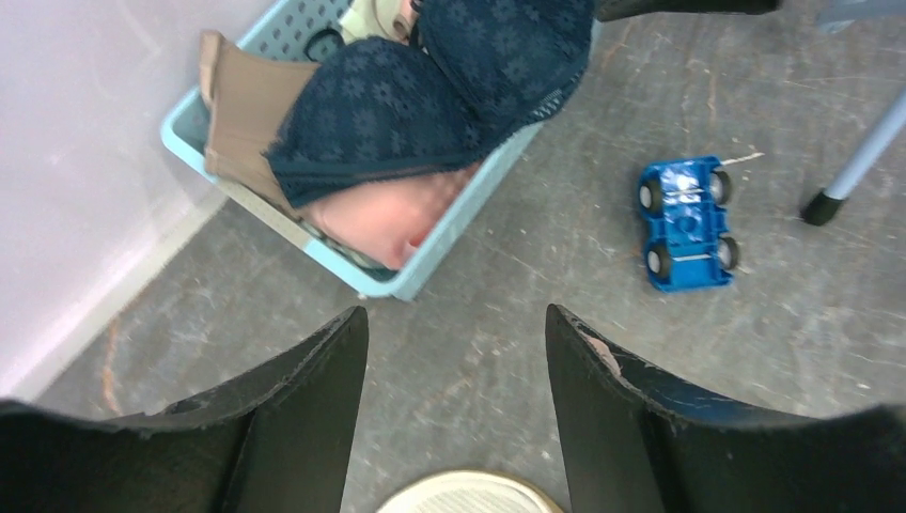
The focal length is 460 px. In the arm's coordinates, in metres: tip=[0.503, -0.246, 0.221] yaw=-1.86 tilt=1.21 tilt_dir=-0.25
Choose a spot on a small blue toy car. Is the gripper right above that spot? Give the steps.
Small blue toy car: pixel (690, 253)
Where the gripper would land: (483, 370)
Gap right in the image ≈ 0.154 m
Gap up in the image ≈ 0.079 m
Image right, in the arm's axes = (cos(yaw), sin(yaw)) = (cos(-1.86), sin(-1.86)) = (-0.285, -0.958)
Image up, in the arm's axes = (-sin(yaw), cos(yaw)) = (0.958, -0.285)
Move = gap right · image right + gap up · image up = 0.154 · (-0.285, -0.958) + 0.079 · (0.958, -0.285) = (0.032, -0.170) m
Goal = tip + move = (0.503, -0.246) + (0.032, -0.170) = (0.535, -0.416) m
Length of the move = √(0.032² + (-0.170)²) = 0.173 m
Lined up (within 0.02 m)? 0.173 ≥ 0.02, so no
